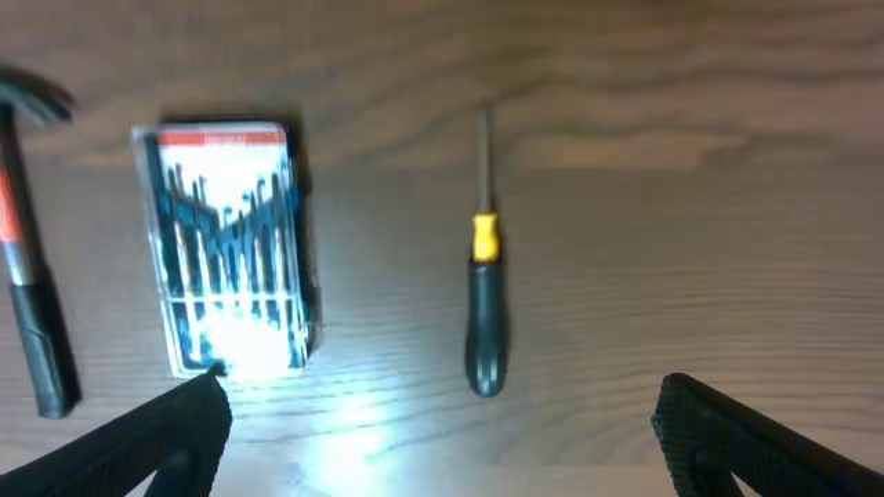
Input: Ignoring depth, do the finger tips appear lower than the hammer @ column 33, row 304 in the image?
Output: yep
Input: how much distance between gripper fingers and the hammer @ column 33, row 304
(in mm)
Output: ~260 millimetres
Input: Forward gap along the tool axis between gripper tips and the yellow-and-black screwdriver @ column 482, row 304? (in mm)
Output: ~128 millimetres
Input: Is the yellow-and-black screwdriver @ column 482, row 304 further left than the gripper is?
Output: nope
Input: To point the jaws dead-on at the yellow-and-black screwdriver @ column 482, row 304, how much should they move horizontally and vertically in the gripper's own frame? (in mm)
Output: 22 millimetres to the right, 53 millimetres down
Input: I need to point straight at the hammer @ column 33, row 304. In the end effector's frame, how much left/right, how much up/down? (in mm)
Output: 218 millimetres to the left, 56 millimetres down
